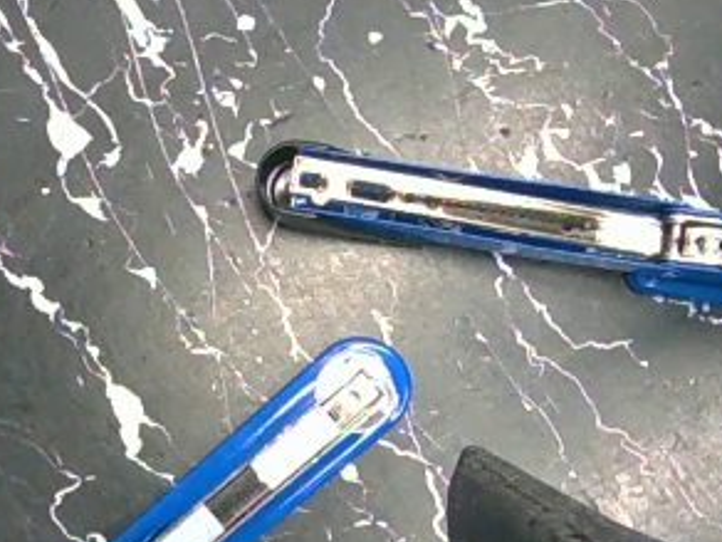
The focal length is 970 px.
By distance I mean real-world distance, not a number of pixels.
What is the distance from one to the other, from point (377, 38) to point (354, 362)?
0.123m

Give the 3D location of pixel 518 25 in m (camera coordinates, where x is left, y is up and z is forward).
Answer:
(-0.056, 0.090, 0.383)

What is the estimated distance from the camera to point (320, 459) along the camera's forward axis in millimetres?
335

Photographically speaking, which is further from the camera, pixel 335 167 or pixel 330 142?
pixel 330 142

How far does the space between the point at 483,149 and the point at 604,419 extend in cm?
10.8

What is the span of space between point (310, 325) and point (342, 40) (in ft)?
0.354

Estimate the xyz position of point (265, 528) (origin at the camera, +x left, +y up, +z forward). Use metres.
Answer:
(0.034, -0.093, 0.345)

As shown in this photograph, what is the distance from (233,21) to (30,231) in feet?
0.365

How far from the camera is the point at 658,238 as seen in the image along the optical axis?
35.4 cm

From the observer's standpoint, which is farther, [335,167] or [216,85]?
[216,85]

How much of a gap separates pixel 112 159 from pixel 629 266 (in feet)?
0.628

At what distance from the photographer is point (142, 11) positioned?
0.371 m

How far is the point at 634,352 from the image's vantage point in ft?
1.222

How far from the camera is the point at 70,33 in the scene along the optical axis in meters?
0.368

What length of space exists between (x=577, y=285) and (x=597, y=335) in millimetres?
19

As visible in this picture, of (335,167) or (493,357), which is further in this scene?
(493,357)

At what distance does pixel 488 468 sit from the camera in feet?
0.436

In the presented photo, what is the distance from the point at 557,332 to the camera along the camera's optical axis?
371mm

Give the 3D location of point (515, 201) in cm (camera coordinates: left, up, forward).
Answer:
(-5.2, 2.3, 35.2)

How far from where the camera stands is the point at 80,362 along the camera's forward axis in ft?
1.161

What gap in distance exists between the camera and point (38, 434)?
0.349m
